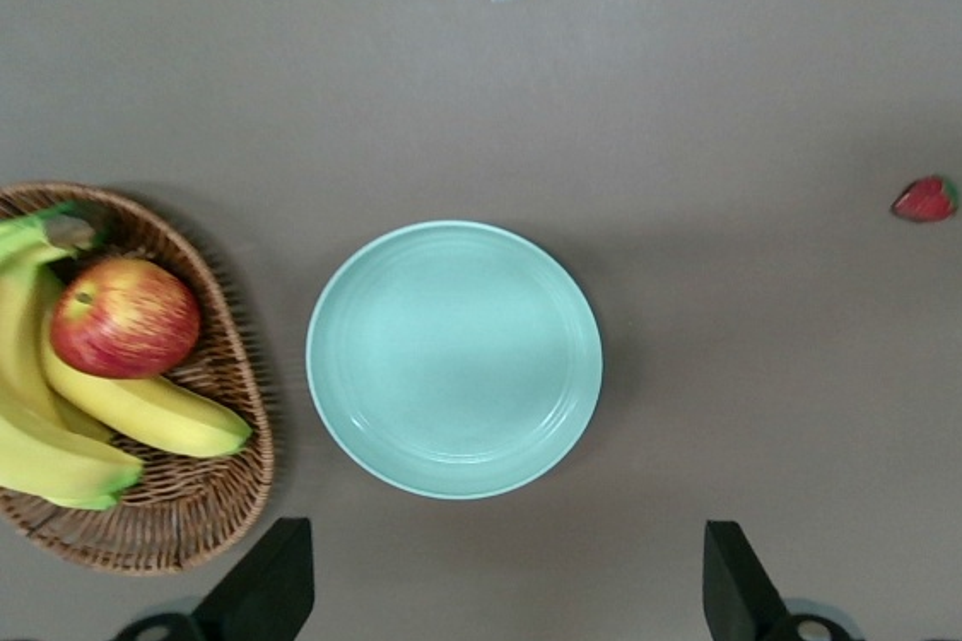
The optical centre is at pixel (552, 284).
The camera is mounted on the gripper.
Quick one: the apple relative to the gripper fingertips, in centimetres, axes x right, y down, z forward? (-23.5, -4.2, 21.6)
